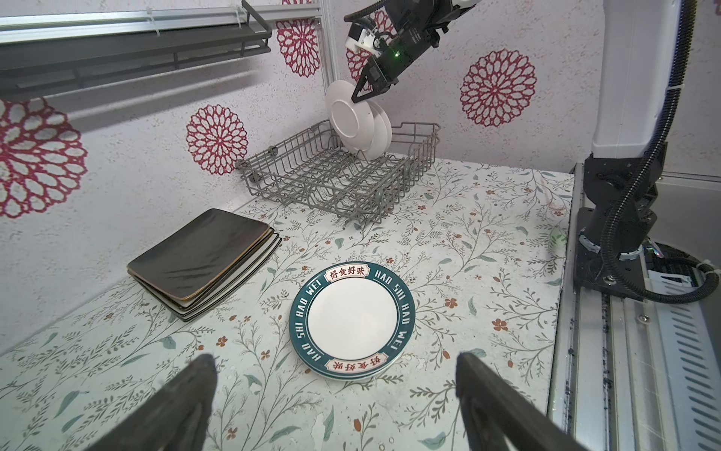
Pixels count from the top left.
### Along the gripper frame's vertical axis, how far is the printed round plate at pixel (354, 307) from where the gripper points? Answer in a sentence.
The up/down move of the end effector in its own frame that lines it up with the printed round plate at pixel (354, 307) is 191 millimetres down.

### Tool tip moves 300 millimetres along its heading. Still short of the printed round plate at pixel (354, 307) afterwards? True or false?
false

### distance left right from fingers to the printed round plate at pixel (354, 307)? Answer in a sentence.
Measured sideways from the fingers, the position of the printed round plate at pixel (354, 307) is 27 millimetres right.

